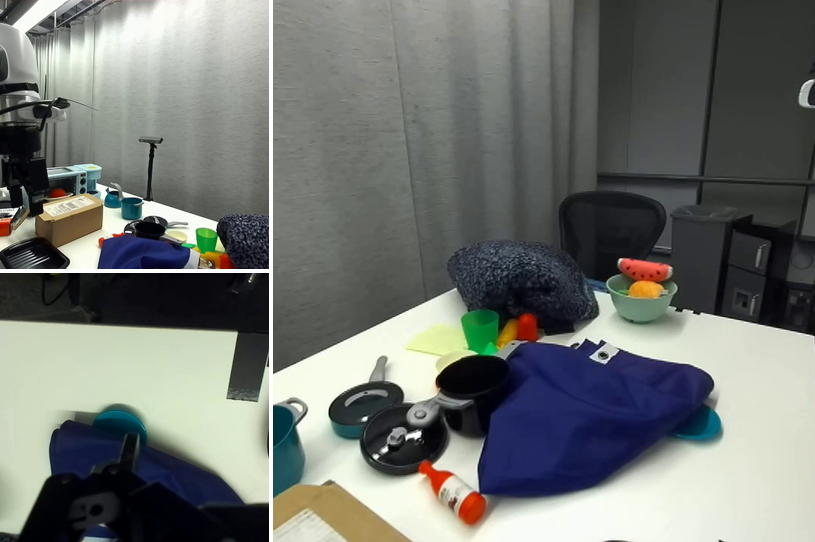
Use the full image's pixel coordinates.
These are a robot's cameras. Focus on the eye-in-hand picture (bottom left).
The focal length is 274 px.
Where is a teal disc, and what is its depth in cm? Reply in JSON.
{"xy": [120, 420], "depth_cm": 47.8}
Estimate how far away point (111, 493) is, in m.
0.107
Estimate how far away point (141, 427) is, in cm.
47.5
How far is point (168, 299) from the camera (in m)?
1.106
